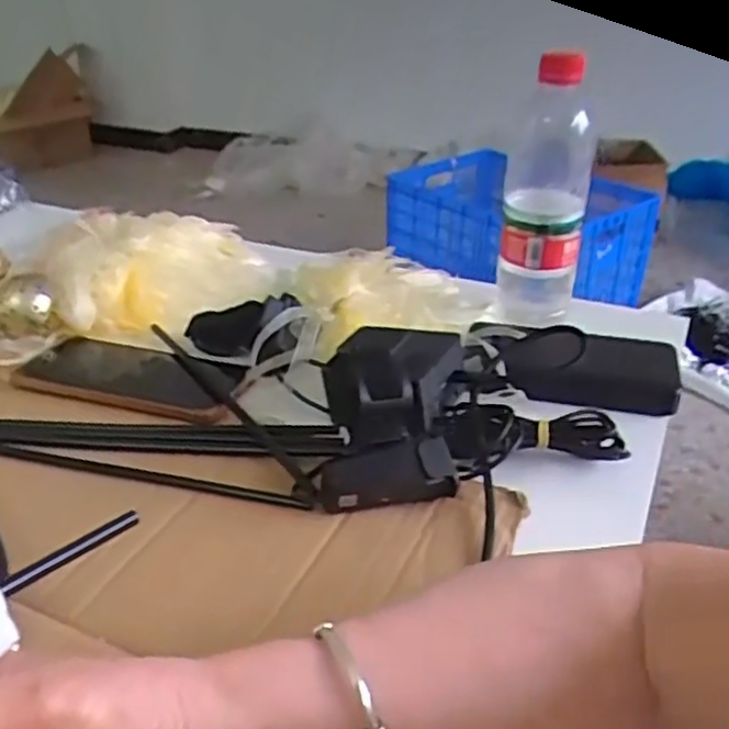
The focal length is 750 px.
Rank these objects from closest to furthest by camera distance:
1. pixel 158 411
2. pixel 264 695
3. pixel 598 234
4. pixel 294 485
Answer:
1. pixel 264 695
2. pixel 294 485
3. pixel 158 411
4. pixel 598 234

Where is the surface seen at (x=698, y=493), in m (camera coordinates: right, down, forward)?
(0.728, 0.281, 1.624)

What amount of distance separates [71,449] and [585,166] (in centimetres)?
43.4

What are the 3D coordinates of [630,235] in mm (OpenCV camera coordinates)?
(763, -370, 2138)

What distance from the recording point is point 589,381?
530 mm

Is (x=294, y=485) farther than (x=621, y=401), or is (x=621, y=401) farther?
(x=621, y=401)

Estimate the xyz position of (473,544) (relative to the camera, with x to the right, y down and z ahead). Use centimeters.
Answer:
(6.2, 10.2, 42.2)

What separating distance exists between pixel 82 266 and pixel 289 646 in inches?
17.86

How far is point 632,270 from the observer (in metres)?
2.296

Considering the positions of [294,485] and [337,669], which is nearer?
[337,669]

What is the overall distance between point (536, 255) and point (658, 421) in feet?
0.521

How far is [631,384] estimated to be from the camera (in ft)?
1.745

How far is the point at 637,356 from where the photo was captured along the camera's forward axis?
568 millimetres

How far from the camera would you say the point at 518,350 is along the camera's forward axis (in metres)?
0.536

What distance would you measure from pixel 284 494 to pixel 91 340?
27.4 centimetres

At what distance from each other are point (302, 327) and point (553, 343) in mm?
195

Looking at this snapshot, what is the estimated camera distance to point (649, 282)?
2427 millimetres

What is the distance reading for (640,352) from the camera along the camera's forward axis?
571mm

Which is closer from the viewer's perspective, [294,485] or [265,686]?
[265,686]

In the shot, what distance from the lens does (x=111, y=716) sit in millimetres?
238

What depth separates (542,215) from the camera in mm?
585

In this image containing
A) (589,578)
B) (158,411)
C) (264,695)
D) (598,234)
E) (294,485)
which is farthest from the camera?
(598,234)

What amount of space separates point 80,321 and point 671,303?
2175 millimetres
